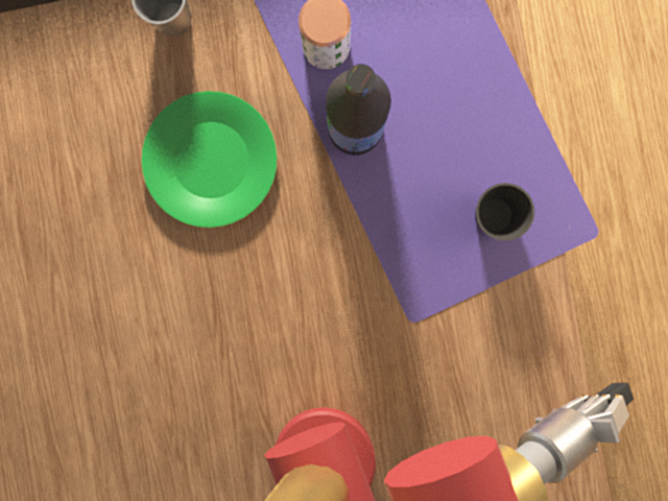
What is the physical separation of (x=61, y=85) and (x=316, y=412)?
0.588 meters

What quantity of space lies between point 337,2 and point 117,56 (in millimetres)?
339

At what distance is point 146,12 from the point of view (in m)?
1.061

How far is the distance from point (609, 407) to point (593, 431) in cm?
3.7

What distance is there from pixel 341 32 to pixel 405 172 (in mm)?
221

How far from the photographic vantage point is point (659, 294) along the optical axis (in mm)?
1874

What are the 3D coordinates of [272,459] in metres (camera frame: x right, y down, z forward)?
(-0.073, 0.249, 0.937)

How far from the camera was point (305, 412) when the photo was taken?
3.554 ft

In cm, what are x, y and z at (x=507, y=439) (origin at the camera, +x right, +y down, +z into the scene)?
(23.9, 26.1, 110.0)

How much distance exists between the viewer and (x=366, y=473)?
106.6 cm

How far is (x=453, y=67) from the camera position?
43.55 inches

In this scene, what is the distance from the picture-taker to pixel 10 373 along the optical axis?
1107 millimetres

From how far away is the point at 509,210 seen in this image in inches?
43.25

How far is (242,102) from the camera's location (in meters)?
1.091

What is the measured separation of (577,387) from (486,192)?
0.305 metres

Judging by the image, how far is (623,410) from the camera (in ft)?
2.739

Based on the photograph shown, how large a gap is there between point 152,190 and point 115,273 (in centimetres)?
13.2

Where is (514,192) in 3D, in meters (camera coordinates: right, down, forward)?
(0.236, -0.076, 1.048)
